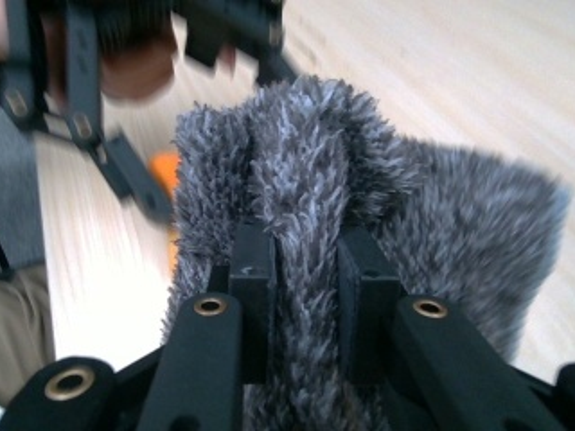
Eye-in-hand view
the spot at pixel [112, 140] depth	13.9cm
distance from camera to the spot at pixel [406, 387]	6.5cm
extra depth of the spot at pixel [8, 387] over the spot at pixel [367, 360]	19.4cm
